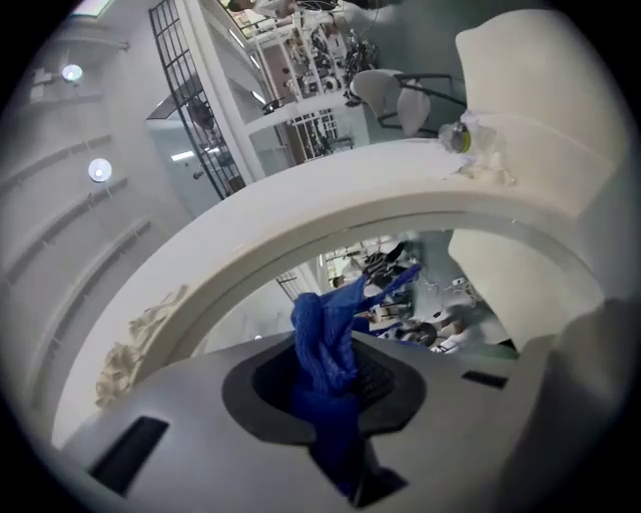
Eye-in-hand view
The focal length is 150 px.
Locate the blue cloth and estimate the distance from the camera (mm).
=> column 324, row 345, 68 mm
